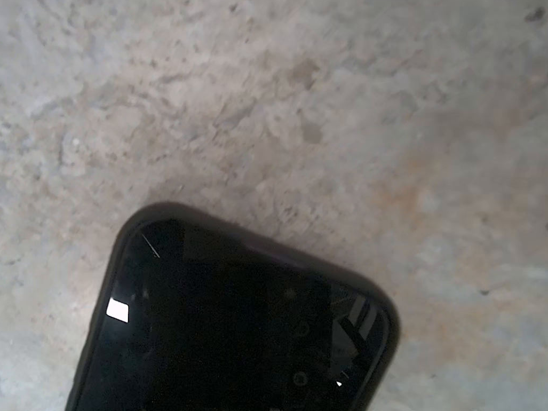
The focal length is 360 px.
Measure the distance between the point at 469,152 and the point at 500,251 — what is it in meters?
0.026

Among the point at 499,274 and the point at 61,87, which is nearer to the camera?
the point at 61,87

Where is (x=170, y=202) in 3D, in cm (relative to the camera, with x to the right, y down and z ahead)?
(-2.9, -0.1, 9.3)

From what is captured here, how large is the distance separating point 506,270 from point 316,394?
0.194 feet

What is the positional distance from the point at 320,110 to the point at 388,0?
0.089 ft

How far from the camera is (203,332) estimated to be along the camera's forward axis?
9.0 cm

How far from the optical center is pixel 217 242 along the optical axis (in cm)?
8.7

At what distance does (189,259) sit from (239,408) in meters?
0.042

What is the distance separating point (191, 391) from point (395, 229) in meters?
0.068

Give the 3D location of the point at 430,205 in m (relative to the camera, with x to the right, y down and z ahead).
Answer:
(0.039, 0.001, 0.103)

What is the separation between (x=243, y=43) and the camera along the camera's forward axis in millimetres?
91

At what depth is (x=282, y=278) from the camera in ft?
0.296

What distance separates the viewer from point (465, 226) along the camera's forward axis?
0.346 feet

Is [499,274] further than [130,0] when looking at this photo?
Yes

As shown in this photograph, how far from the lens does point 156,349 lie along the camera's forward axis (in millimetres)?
89

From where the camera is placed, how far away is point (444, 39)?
0.321ft

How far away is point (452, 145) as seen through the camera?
0.334ft

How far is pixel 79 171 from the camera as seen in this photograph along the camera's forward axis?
0.089 meters

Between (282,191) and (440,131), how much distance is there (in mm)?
41

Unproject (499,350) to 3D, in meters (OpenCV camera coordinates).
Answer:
(0.060, 0.039, 0.112)
